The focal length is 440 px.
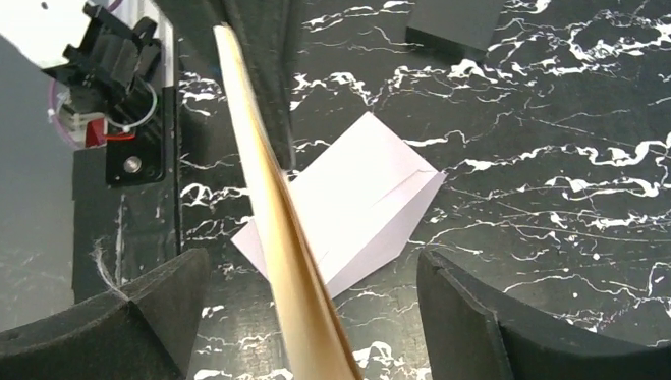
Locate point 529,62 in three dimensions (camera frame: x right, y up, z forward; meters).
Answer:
(0.236, 0.154, 0.541)

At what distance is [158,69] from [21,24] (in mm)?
198

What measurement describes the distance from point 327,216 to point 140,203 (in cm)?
22.1

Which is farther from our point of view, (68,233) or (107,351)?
(68,233)

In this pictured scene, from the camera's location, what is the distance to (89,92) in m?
0.444

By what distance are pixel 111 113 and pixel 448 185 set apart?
1.285 feet

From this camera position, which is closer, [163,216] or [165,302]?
[165,302]

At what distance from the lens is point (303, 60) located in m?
0.560

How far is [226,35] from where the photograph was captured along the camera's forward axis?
0.467 feet

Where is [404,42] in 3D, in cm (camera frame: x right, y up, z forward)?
(8.7, 18.5, 56.0)

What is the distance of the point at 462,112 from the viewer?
0.525m

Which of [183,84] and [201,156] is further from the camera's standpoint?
[183,84]

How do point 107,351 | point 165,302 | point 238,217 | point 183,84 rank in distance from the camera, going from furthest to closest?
point 183,84 → point 238,217 → point 165,302 → point 107,351

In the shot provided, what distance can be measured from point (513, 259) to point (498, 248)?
0.019 m

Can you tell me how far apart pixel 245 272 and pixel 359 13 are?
357 millimetres

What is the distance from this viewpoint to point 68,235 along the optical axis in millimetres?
504

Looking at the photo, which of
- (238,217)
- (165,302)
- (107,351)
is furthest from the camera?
(238,217)

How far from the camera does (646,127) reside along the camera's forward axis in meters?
0.506

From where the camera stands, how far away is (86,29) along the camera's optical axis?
1.349 ft

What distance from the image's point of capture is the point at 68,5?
397 mm

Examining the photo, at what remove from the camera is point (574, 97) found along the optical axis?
524 mm

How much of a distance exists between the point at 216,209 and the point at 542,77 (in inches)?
16.38

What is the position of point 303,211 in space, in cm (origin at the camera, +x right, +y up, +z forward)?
(-3.6, -2.4, 49.7)
